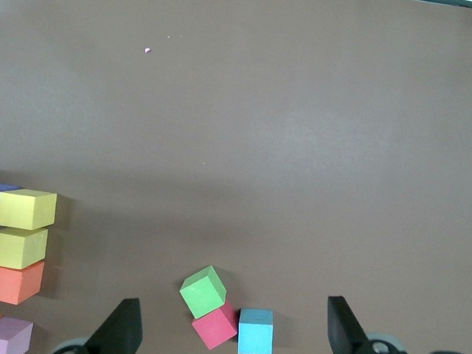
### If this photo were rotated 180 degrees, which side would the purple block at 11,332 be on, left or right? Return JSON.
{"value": "right"}

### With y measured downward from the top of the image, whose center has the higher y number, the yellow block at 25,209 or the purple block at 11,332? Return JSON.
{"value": "the purple block"}

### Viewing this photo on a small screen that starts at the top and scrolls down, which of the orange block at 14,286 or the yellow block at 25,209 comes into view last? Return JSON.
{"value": "the orange block"}

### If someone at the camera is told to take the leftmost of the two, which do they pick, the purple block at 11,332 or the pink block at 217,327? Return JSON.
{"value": "the purple block"}

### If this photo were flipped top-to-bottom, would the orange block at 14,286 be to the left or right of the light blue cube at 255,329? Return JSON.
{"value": "left"}

